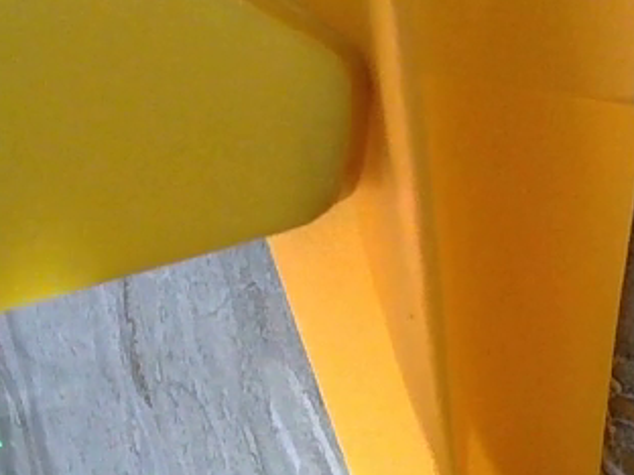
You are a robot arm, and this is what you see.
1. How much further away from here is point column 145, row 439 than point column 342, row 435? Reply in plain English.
Point column 145, row 439 is farther from the camera than point column 342, row 435 by 7.2 centimeters.
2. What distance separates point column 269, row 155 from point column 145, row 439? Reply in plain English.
The Euclidean distance from point column 269, row 155 to point column 145, row 439 measures 14.6 centimeters.
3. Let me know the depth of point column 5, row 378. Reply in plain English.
The camera sees point column 5, row 378 at a depth of 31.3 centimeters.
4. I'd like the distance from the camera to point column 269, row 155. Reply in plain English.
The range from the camera to point column 269, row 155 is 6.7 centimeters.
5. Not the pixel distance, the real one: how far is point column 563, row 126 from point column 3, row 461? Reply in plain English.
Taking depth into account, point column 563, row 126 and point column 3, row 461 are 29.4 centimeters apart.
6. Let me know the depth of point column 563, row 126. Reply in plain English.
Seen from the camera, point column 563, row 126 lies at a depth of 8.3 centimeters.
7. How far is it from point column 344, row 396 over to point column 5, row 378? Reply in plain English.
Point column 344, row 396 and point column 5, row 378 are 22.4 centimeters apart.
